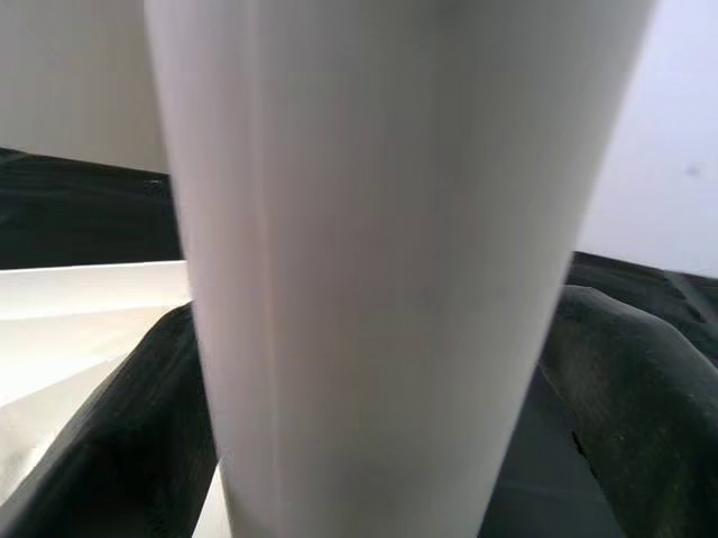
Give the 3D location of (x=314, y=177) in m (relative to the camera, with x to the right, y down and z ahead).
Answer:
(-0.005, -0.010, 0.050)

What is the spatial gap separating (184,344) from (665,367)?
0.069 meters

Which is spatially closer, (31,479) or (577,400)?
(31,479)

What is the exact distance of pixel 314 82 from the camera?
4.7 centimetres

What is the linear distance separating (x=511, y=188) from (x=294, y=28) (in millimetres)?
29

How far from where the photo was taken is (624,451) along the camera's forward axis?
0.066 meters

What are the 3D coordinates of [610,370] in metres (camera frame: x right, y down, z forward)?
(0.038, 0.016, 0.069)

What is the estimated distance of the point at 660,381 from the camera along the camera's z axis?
6.1 cm

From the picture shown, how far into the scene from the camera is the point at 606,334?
0.071m

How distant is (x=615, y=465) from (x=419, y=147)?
0.188ft

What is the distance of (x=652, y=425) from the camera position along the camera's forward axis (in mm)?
61

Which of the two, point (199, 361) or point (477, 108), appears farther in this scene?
point (199, 361)

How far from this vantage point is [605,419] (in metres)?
0.070

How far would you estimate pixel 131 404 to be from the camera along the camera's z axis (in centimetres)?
6.0

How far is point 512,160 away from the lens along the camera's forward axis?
51 mm

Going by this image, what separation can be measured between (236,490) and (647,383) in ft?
0.207

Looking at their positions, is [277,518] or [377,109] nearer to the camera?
[377,109]

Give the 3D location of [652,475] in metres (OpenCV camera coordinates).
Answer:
(0.040, 0.029, 0.061)

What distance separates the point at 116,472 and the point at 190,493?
1.2 centimetres

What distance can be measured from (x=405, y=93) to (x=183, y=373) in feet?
0.162

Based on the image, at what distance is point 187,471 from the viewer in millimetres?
63
